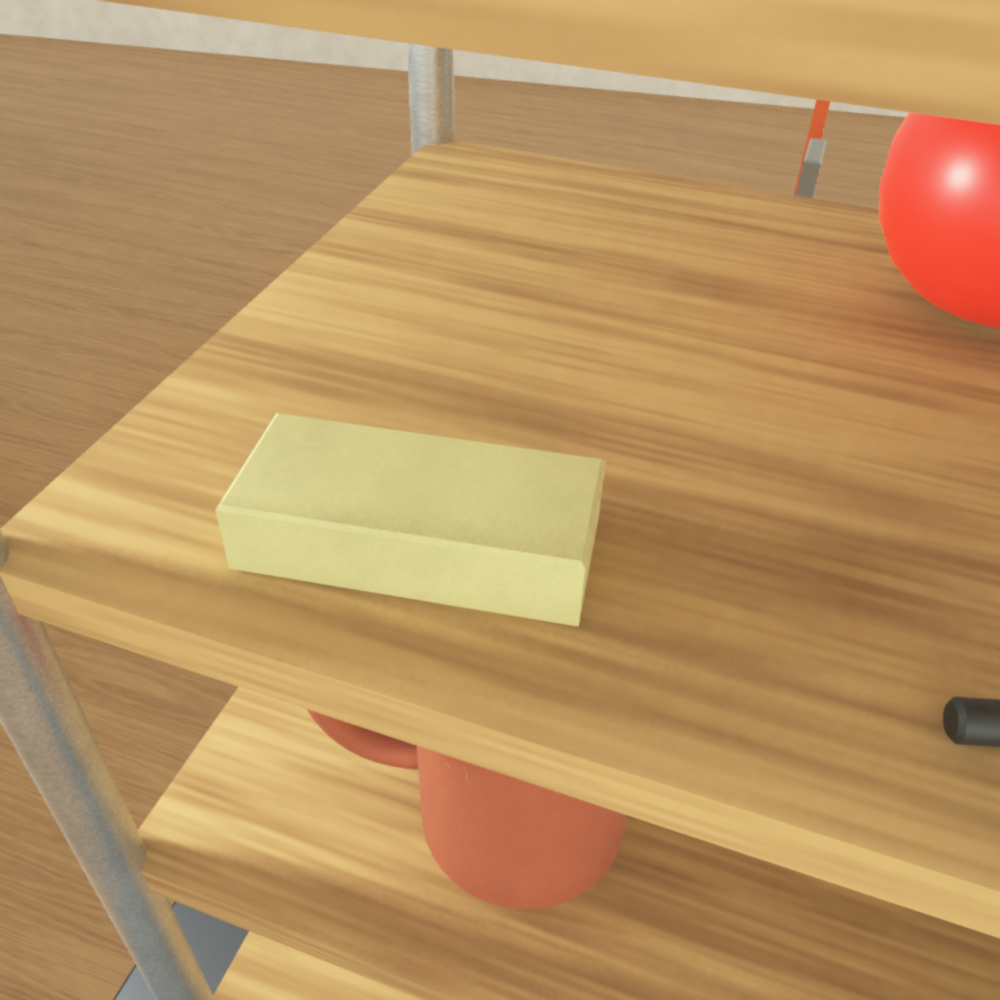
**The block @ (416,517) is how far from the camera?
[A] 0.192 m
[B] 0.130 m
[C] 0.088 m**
[A] 0.192 m

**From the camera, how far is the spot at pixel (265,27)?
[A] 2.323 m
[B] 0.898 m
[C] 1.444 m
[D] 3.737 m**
[D] 3.737 m

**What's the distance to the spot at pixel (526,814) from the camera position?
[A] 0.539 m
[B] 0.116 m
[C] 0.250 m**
[C] 0.250 m

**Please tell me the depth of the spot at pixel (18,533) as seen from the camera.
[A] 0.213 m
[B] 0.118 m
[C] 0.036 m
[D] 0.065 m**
[A] 0.213 m

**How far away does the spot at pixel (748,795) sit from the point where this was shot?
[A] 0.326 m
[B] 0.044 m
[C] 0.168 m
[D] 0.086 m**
[C] 0.168 m

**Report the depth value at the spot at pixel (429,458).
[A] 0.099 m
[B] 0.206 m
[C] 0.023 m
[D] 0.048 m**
[B] 0.206 m

